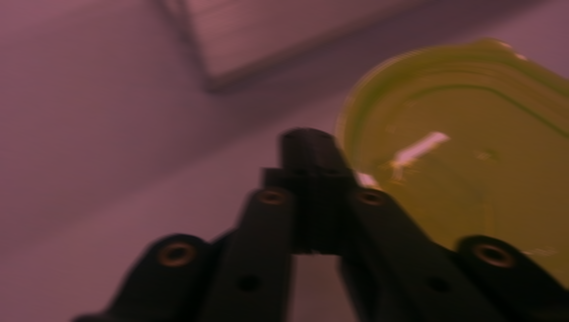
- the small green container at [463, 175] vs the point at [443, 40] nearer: small green container at [463, 175]
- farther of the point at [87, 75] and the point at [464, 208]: point at [87, 75]
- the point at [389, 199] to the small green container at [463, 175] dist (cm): 10.2
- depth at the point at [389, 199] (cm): 7.8
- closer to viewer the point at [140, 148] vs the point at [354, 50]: point at [140, 148]
